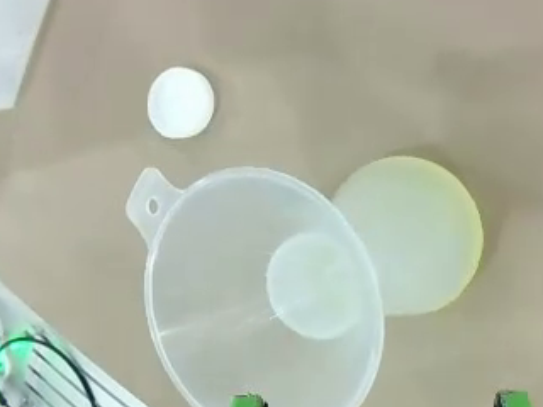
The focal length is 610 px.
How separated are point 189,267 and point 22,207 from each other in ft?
1.255

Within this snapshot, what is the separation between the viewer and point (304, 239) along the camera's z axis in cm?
25.0

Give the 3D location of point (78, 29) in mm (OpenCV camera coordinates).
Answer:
(-172, -155, 512)

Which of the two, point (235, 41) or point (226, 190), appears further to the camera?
point (235, 41)

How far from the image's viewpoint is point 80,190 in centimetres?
52.3

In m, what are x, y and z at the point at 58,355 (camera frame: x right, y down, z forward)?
(-0.280, 0.188, 0.745)

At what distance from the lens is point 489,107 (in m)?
0.373

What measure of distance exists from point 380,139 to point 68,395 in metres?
0.564

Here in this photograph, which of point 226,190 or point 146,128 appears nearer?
point 226,190

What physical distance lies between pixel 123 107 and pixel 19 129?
0.132 metres

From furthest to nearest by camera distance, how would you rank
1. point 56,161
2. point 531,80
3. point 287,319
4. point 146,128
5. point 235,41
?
1. point 56,161
2. point 146,128
3. point 235,41
4. point 531,80
5. point 287,319

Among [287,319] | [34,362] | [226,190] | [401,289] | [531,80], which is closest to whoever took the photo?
[226,190]

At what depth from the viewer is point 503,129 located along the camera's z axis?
1.214 ft

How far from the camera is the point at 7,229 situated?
1.873 feet

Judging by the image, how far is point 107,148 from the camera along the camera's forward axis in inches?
19.91

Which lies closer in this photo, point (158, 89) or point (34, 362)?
point (158, 89)

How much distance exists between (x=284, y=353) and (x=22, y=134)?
411 millimetres

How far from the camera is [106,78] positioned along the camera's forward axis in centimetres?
50.1

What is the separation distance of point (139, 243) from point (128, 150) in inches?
3.03

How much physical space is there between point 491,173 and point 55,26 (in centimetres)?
39.8

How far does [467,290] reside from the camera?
386 mm

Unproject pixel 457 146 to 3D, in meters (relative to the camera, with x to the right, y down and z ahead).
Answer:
(0.119, -0.039, 0.384)

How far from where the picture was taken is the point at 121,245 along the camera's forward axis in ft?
1.662
